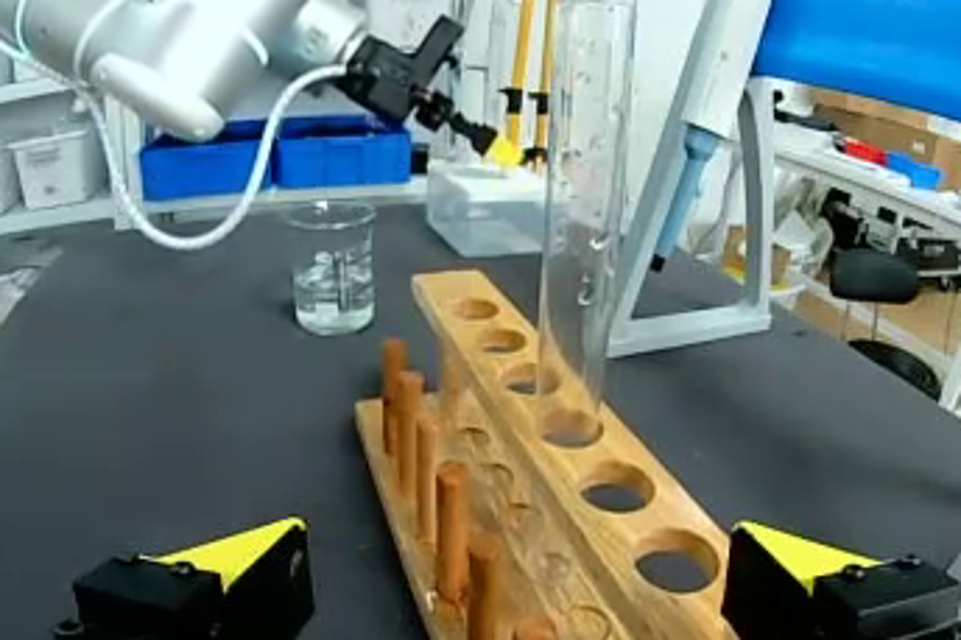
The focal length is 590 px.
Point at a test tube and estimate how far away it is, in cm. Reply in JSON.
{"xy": [596, 54], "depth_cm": 13.4}
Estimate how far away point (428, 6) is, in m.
1.550
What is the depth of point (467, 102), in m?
2.118
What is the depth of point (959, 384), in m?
1.408
